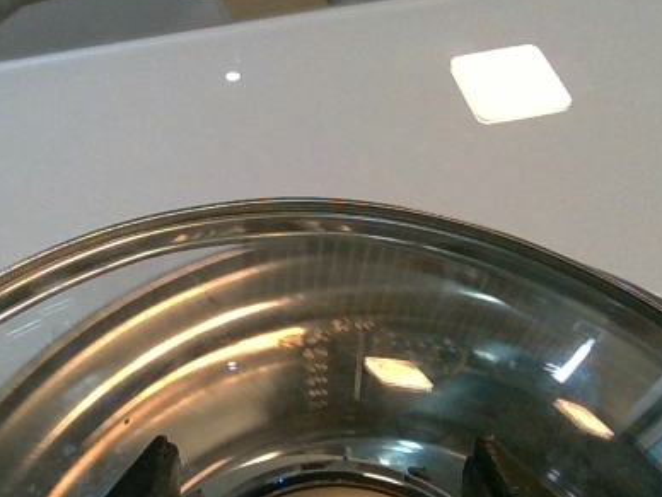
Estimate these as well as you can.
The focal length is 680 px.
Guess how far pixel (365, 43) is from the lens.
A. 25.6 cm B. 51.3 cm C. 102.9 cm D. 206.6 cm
B

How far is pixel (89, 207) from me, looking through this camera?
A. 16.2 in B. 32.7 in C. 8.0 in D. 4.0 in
A

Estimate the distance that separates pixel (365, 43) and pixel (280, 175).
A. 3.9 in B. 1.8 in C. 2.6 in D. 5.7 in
D

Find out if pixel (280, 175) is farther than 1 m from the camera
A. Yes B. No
B

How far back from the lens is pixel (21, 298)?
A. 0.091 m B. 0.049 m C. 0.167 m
C

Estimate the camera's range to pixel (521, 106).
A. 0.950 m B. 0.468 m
B

